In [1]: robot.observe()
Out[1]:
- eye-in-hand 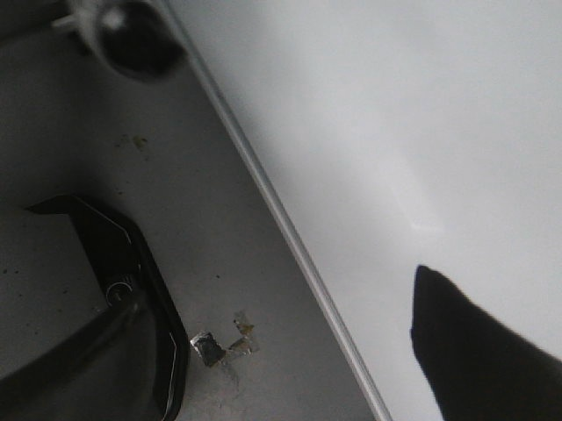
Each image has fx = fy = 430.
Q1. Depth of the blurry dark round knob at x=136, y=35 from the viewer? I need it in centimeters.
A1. About 10.0 cm

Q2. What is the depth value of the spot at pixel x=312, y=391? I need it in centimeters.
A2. About 98.8 cm

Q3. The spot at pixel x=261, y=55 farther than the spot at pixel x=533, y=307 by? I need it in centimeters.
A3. About 10.7 cm

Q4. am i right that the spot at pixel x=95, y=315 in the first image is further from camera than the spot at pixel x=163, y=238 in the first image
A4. No

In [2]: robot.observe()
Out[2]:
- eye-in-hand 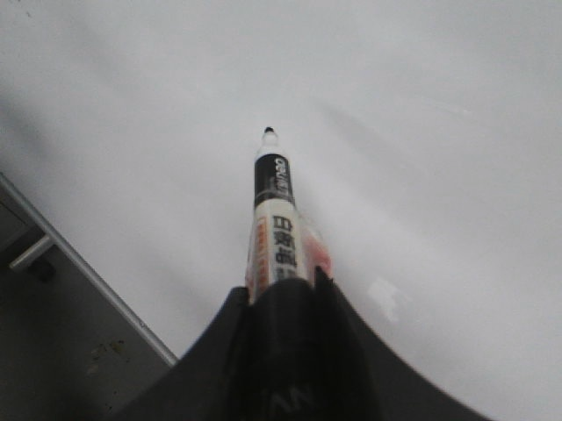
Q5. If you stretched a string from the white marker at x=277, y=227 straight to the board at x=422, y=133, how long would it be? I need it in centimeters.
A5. About 11.9 cm

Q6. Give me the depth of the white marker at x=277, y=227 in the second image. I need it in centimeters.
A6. About 14.1 cm

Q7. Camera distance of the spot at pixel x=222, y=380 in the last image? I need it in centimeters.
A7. About 7.1 cm

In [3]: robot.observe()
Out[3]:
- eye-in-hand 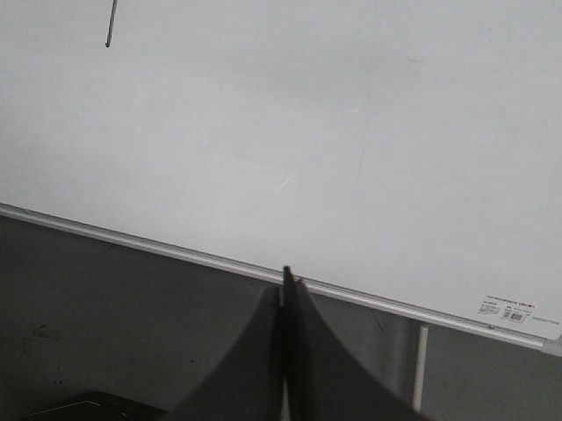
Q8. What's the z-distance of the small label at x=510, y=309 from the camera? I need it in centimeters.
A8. About 43.7 cm

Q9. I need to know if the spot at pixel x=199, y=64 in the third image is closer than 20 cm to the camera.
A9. No

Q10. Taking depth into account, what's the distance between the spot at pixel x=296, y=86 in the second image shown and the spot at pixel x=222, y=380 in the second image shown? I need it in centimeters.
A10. About 21.5 cm

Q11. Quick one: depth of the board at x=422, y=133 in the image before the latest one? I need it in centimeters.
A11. About 22.3 cm

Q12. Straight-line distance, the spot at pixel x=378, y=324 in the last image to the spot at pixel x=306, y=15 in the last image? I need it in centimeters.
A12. About 95.6 cm

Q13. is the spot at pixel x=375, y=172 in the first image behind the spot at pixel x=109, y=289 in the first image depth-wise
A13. No

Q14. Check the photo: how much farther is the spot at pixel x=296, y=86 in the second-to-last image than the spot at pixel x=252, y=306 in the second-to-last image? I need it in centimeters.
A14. About 16.0 cm

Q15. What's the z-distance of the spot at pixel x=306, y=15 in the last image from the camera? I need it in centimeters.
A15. About 33.2 cm

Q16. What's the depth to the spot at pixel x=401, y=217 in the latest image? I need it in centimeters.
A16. About 40.7 cm

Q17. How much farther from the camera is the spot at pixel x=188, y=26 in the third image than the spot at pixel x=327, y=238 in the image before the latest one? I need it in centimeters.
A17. 7.6 cm

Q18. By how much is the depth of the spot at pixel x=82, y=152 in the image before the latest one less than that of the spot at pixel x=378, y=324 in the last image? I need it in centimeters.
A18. 71.5 cm

